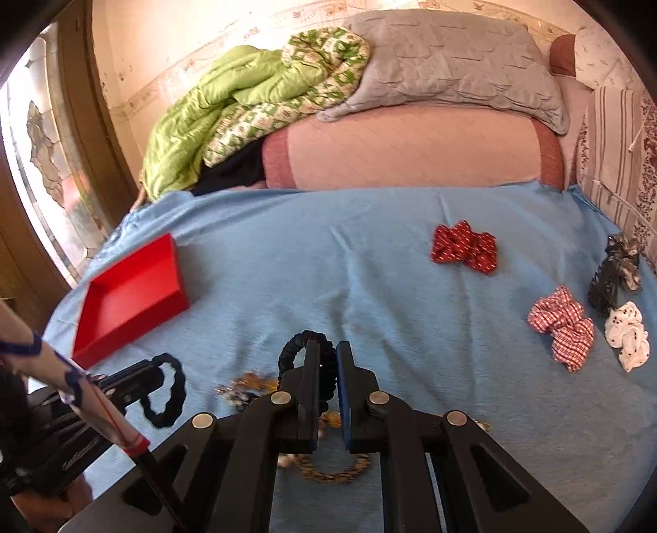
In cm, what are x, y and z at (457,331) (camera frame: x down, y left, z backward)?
(4.8, -13.1, -21.9)

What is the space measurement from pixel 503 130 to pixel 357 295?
21.13 inches

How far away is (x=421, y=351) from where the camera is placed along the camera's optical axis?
0.214m

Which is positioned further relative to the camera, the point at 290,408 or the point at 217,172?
the point at 217,172

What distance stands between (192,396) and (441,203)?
18.88 inches

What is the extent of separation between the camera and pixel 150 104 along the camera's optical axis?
0.723 meters

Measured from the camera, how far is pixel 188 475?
0.137ft

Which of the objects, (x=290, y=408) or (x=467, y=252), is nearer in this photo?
(x=290, y=408)

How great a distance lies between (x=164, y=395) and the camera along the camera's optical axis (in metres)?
0.215

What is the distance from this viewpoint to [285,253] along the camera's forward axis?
0.373 metres

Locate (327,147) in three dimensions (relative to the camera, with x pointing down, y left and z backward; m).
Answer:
(-0.311, -0.007, -0.520)

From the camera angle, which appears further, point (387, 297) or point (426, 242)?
point (426, 242)

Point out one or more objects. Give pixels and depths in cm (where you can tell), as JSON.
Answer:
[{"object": "red bow", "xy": [464, 248], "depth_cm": 26.0}, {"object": "dark hair clip", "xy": [612, 271]}, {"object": "red checked scrunchie", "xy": [563, 328]}, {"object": "black beaded bracelet", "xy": [296, 349]}, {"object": "bolster", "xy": [403, 148], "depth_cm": 47.7}, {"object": "white scrunchie", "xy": [628, 334]}]

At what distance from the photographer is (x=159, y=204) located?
0.628 m

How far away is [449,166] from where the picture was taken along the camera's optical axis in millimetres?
466

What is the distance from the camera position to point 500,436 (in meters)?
0.133

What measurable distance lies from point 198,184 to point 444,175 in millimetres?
675

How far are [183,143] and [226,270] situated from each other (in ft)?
1.657
